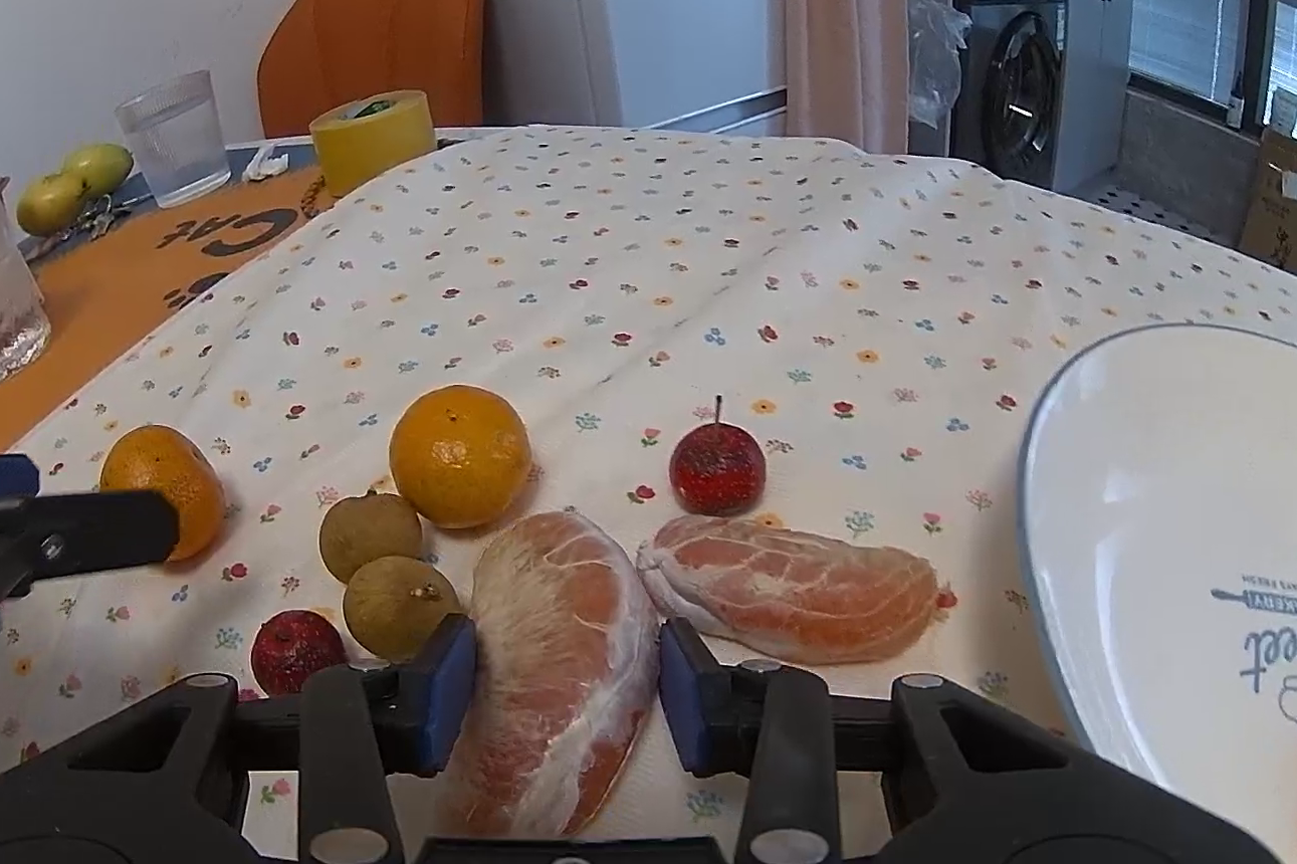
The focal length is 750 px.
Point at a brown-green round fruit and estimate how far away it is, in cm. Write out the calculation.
Pixel: (396, 603)
Opposite edges: (357, 641), (432, 568)
Size in pixels = √((432 − 357)² + (641 − 568)²) = 105 px
Physical size ≈ 2.5 cm
Depth = focal length × physical size ÷ size in pixels = 750 × 2.5 ÷ 105 = 17.9 cm
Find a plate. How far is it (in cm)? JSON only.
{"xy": [1189, 457], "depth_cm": 16.7}
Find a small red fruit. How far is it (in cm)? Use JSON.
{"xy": [295, 643], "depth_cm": 16.6}
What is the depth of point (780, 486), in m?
0.206
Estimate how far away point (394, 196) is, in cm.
38.3
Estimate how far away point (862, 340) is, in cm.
25.4
